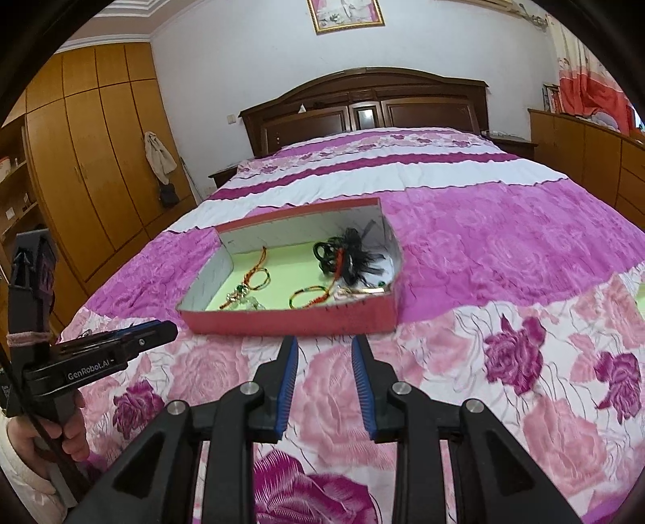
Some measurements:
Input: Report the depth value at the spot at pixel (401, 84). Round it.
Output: approximately 1.37 m
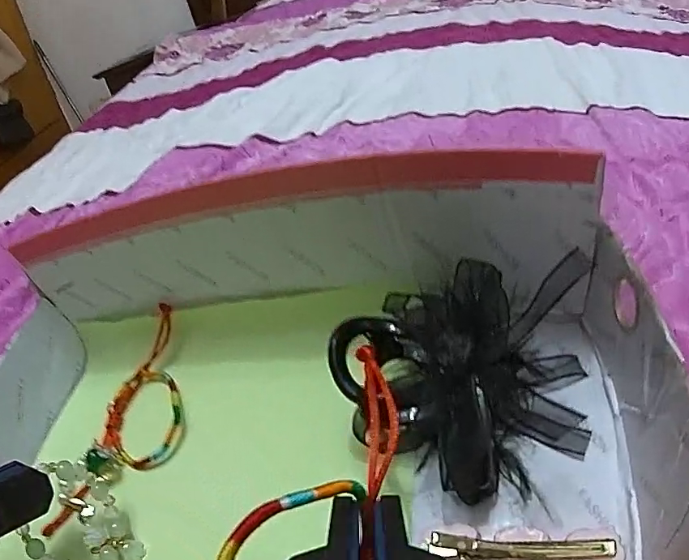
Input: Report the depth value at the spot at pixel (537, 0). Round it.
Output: approximately 0.88 m
